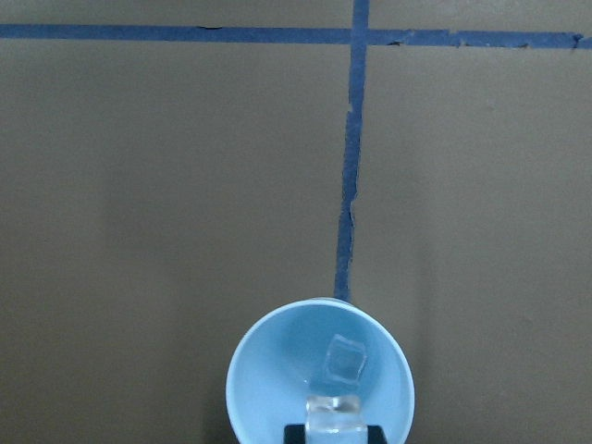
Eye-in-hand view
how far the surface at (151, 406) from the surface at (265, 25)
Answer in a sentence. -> That's roughly 9.8 inches.
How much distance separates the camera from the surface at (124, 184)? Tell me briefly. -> About 10.8 inches from the camera.
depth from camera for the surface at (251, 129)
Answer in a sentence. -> The camera is 10.5 inches from the surface at (251, 129).
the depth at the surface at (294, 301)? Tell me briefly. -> 10.2 inches.
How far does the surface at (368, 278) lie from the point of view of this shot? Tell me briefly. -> Estimated at 10.1 inches.
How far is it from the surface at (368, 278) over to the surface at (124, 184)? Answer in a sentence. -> It comes to 6.5 inches.
